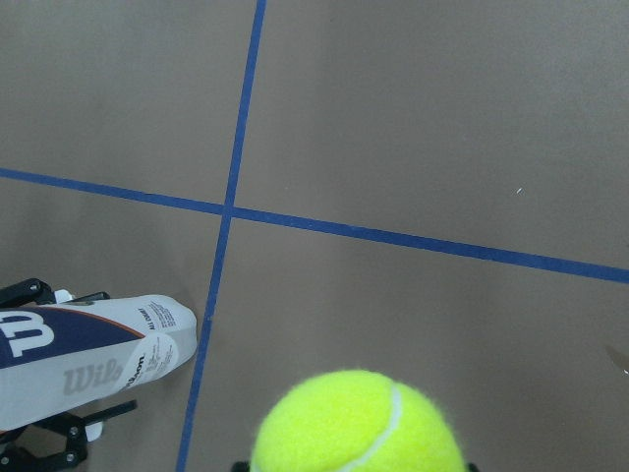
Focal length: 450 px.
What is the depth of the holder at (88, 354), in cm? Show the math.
True size ≈ 6.9 cm
Opposite edges: (87, 302), (101, 398)
Size in the image = √((101 - 87)² + (398 - 302)²) = 97 px
Distance from the camera = focal length × true size / size in the image = 450 × 6.9 / 97 = 32.0 cm
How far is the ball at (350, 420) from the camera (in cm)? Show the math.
True size ≈ 6.1 cm
Opposite edges: (263, 420), (444, 420)
Size in the image = 444 - 263 = 181 px
Distance from the camera = focal length × true size / size in the image = 450 × 6.1 / 181 = 15.2 cm
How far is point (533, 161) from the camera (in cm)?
35.2
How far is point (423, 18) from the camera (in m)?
0.386
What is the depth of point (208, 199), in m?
0.440
